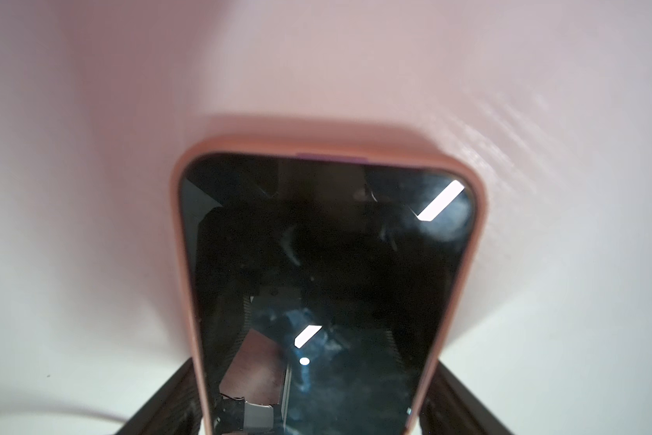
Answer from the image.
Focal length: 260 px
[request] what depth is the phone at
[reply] 3.2 inches
